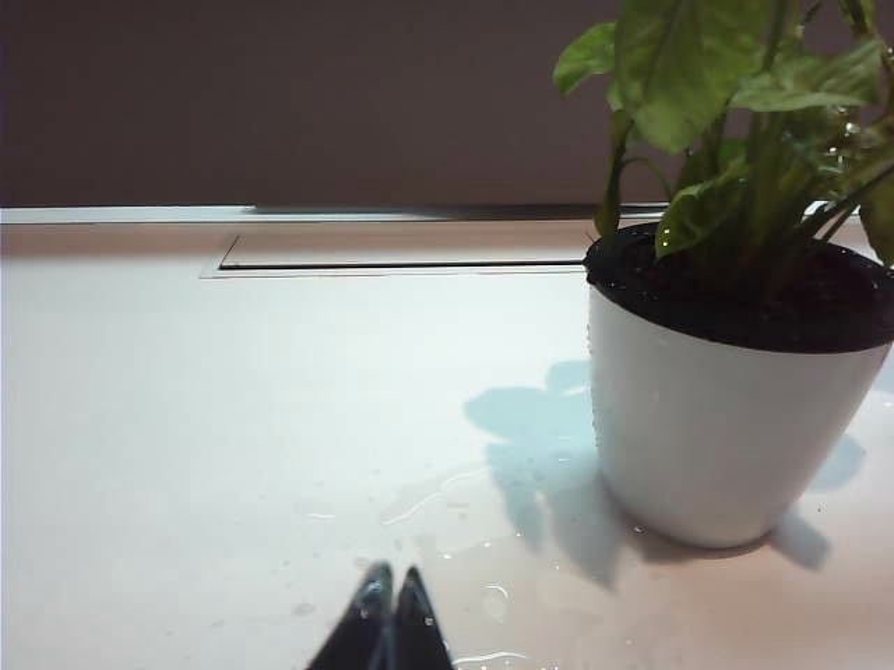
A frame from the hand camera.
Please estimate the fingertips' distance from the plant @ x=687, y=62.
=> Around 16.6 cm.
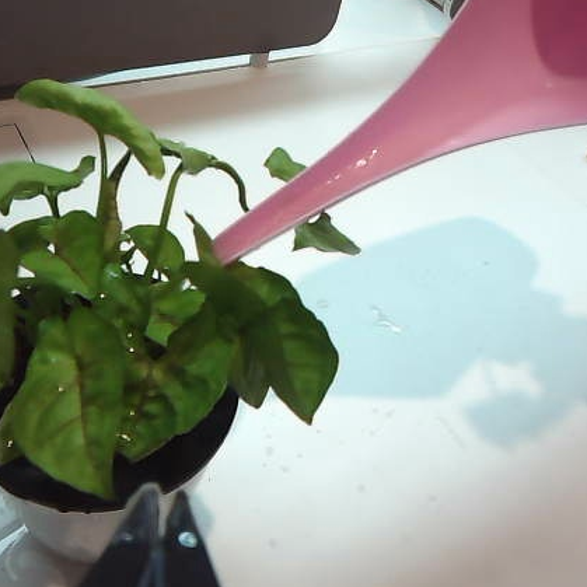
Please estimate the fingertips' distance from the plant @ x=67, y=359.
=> Around 12.7 cm.
